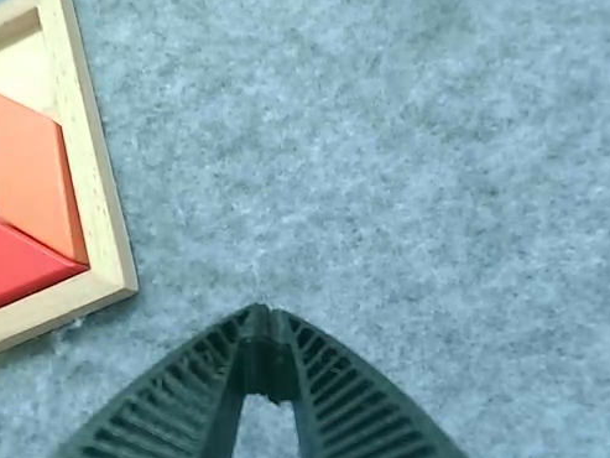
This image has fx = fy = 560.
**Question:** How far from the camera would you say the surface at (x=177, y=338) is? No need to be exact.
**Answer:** 16 cm

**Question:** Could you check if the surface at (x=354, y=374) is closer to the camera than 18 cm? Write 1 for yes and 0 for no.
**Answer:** 1

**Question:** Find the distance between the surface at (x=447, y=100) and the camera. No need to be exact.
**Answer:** 16 cm

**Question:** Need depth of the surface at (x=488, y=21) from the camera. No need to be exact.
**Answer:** 16 cm

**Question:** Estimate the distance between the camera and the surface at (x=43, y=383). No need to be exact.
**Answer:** 17 cm

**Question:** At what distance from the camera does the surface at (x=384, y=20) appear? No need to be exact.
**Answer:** 17 cm

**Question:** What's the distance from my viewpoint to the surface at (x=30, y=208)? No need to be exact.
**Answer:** 17 cm

